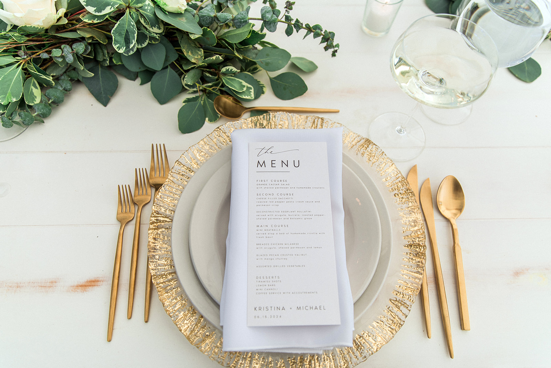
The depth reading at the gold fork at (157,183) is 46 centimetres.
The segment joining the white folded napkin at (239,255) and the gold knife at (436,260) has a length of 24 centimetres.
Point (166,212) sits 41 centimetres from the camera.
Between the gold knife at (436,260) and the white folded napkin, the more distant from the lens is the gold knife.
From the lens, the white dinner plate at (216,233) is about 40 centimetres away.
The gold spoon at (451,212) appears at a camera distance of 47 centimetres.
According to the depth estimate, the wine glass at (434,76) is 45 centimetres from the camera.
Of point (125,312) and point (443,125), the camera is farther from point (443,125).
